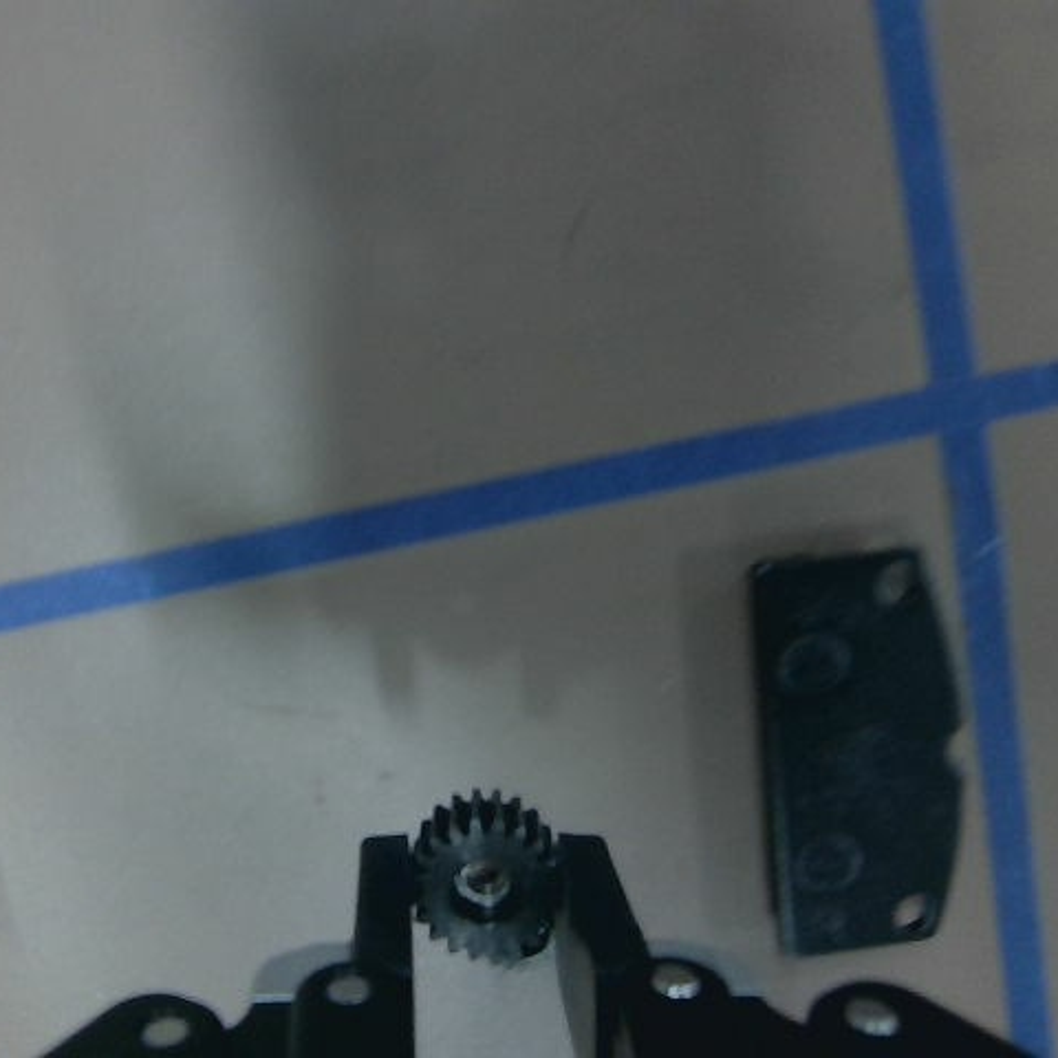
Operator: How much jaw opening does the gear at pixel x=488, y=860 require in cm? Roughly is fine.
Robot: 2
Operator: Along the viewing direction, how far away is the gear at pixel x=488, y=860 in cm? Roughly is fine.
Robot: 14
